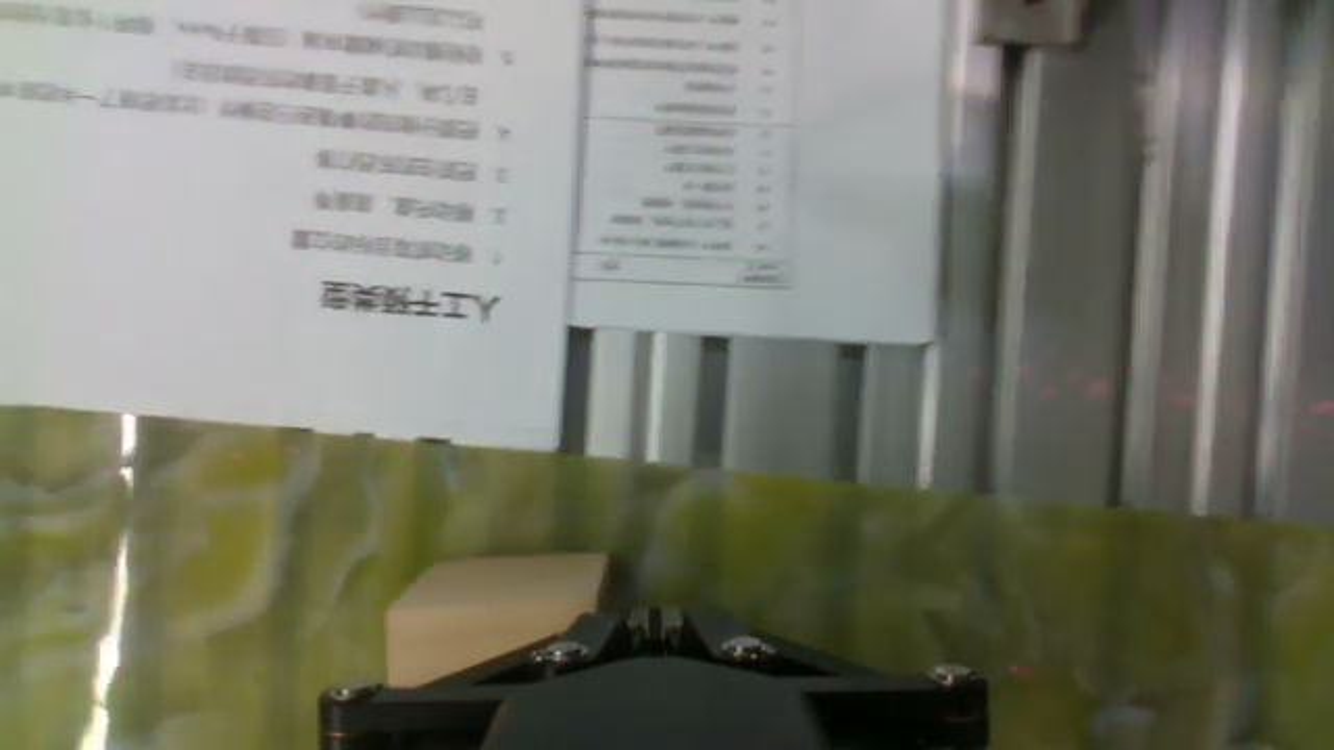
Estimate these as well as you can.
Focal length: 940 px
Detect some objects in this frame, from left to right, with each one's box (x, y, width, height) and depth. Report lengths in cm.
1. yellow-green plastic sheet: [0, 410, 1334, 340]; 27.9 cm
2. white printed paper: [0, 0, 586, 448]; 27.3 cm
3. white printed paper: [573, 0, 375, 344]; 27.1 cm

